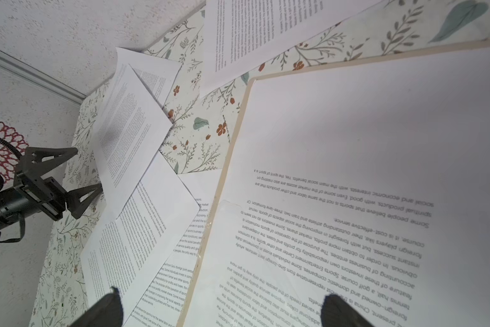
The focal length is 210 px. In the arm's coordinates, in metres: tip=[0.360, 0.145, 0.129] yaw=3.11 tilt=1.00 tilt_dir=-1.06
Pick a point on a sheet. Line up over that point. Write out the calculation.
Sheet: at (369, 203)
Spot straight below the gripper: (304, 286)
Offset right in the image ≈ 0.057 m
Offset up in the image ≈ 0.058 m
Image right, in the arm's axes = (cos(yaw), sin(yaw)) = (cos(3.11), sin(3.11)) = (-1.000, 0.032)
Image up, in the arm's axes = (-sin(yaw), cos(yaw)) = (-0.032, -1.000)
Move = offset right × image right + offset up × image up = 0.057 × (-1.000, 0.032) + 0.058 × (-0.032, -1.000) = (-0.059, -0.056) m
Goal = tip + move = (0.360, 0.145) + (-0.059, -0.056) = (0.301, 0.089) m
Length of the move = √((-0.059)² + (-0.056)²) = 0.081 m
Lined up to begin with (within 0.02 m)? 0.081 ≥ 0.02, so no
